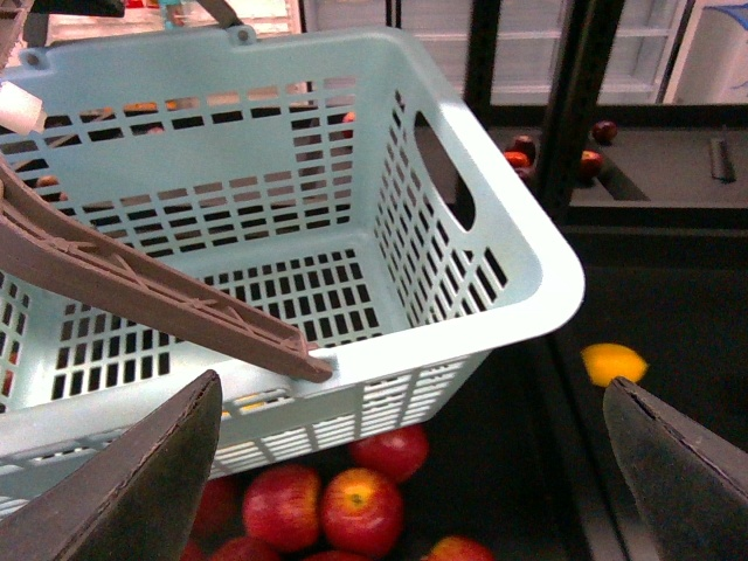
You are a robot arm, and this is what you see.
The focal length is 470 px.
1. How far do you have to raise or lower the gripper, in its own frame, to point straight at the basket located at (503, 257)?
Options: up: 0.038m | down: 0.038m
down: 0.038m
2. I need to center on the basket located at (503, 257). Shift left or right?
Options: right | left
right
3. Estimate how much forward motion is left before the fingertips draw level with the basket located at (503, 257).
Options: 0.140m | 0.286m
0.140m
